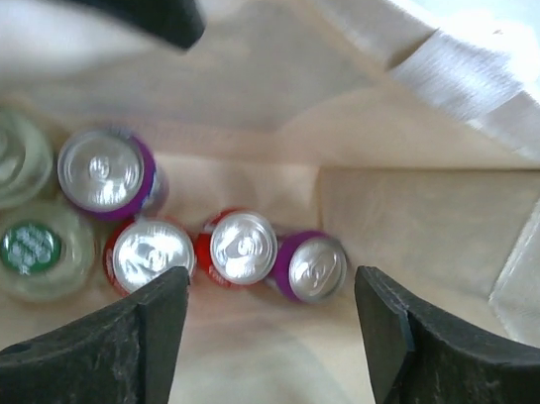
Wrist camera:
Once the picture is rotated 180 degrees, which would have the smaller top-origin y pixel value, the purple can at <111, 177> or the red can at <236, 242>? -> the red can
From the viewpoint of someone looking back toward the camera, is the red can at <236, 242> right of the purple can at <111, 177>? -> no
